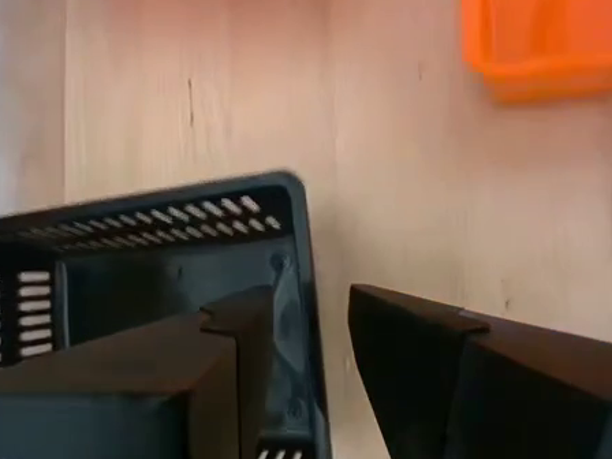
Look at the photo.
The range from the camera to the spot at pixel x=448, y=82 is 18cm.
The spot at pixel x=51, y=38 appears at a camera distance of 24cm.
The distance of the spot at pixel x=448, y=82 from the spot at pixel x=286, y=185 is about 9cm.
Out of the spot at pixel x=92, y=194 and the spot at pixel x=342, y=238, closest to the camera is the spot at pixel x=342, y=238.
